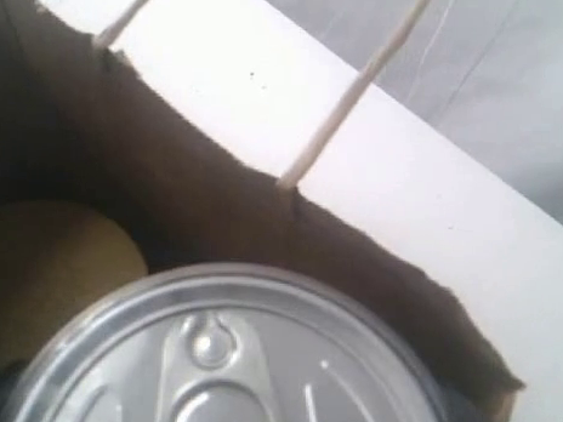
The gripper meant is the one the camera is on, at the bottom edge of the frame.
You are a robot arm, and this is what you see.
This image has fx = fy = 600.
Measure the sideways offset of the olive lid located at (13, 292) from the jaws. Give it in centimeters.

Left 8.1 centimeters

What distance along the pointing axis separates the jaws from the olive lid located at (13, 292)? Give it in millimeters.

111 millimeters

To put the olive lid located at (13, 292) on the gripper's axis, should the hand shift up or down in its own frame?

Down

